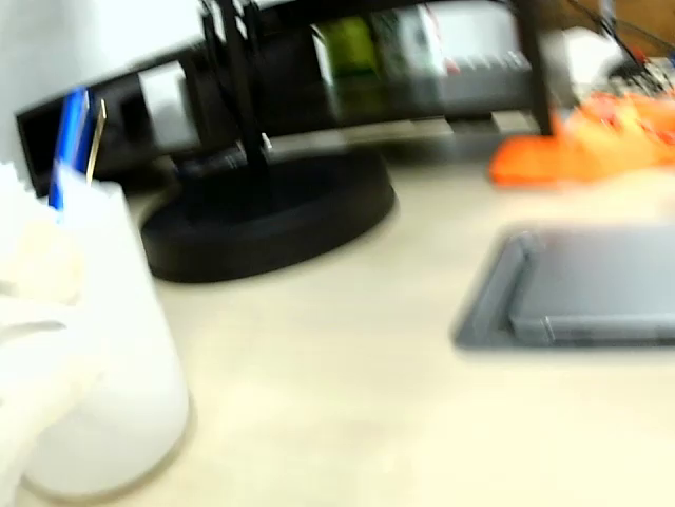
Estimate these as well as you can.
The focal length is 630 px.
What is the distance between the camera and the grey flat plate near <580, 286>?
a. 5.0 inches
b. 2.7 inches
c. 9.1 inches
c
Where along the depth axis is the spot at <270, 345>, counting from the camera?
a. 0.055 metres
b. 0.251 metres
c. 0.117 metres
b
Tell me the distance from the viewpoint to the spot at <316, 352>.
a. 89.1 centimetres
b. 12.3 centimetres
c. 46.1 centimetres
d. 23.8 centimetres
d
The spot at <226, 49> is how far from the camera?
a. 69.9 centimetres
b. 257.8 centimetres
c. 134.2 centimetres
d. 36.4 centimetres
d
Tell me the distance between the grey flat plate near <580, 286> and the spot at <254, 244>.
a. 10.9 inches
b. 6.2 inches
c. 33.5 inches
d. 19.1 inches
b
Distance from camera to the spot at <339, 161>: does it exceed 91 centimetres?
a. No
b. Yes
a
